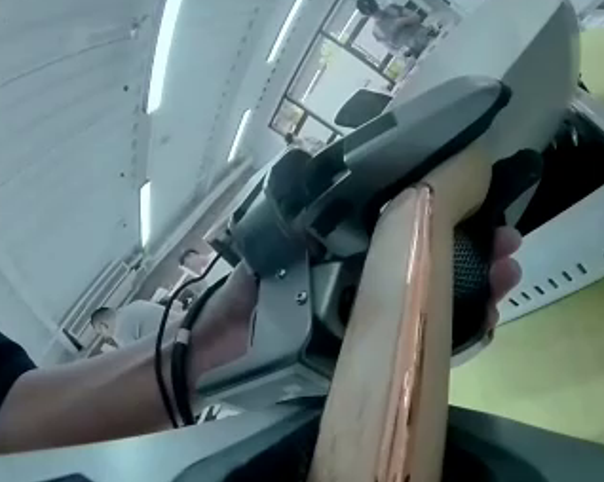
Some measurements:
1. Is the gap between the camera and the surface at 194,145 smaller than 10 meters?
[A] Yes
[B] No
A
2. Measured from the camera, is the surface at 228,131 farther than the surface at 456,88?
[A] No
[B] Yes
B
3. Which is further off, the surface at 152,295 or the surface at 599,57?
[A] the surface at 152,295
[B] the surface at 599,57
A
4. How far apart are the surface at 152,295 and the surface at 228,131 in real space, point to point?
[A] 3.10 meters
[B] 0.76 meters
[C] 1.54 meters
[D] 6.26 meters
A
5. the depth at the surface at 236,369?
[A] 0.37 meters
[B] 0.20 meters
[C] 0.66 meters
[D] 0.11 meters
D
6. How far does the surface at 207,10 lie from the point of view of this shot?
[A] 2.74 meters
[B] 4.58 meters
A
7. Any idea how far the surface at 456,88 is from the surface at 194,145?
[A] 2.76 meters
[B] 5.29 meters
B
